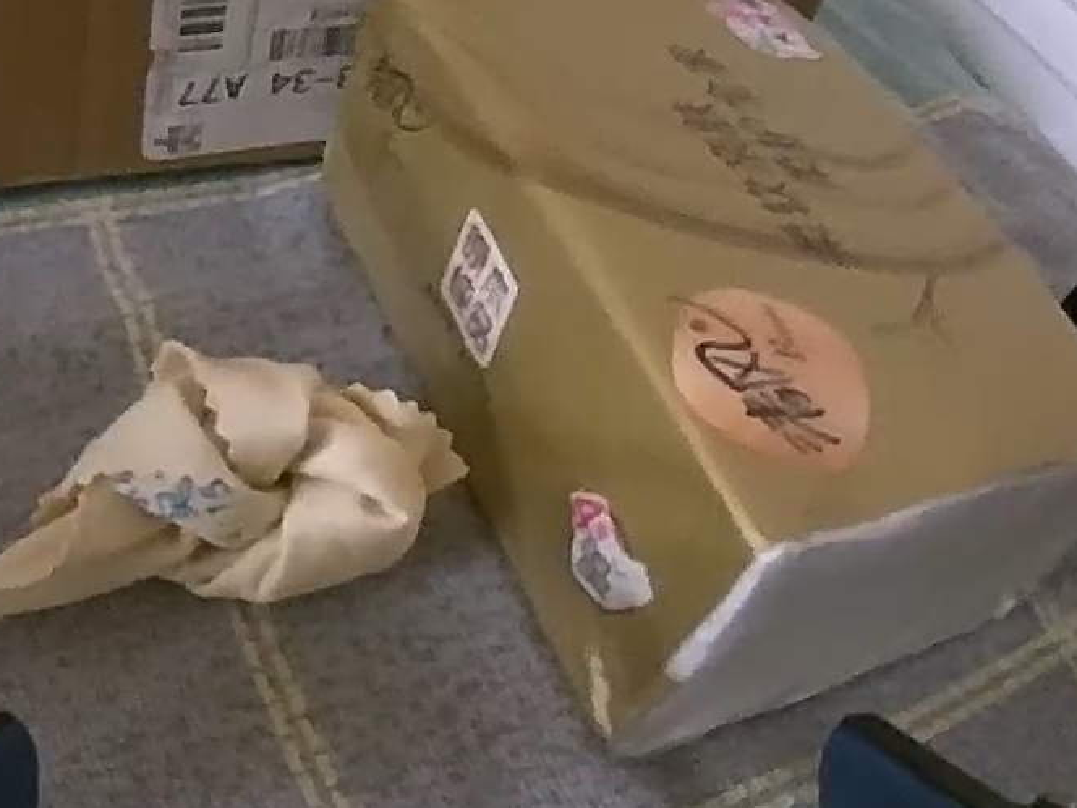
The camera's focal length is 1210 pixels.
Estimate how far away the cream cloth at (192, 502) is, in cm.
17.8
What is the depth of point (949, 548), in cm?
16.7
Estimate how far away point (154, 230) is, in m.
0.234
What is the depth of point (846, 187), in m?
0.193
